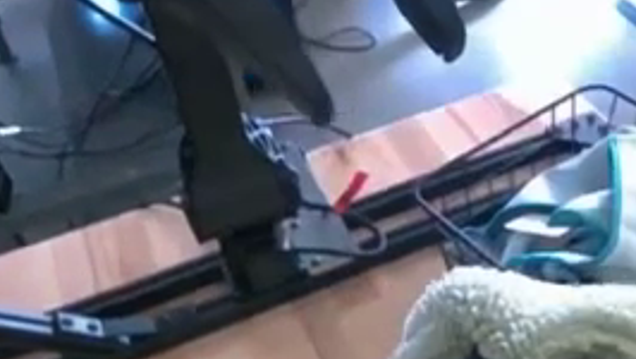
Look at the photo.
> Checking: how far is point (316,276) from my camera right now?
Around 70.9cm
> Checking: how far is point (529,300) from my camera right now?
Around 9.0cm
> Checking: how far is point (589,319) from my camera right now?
Around 8.5cm
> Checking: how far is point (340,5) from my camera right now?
Around 298.8cm
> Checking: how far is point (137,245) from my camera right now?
Around 79.7cm
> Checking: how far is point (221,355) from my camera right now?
Around 67.8cm
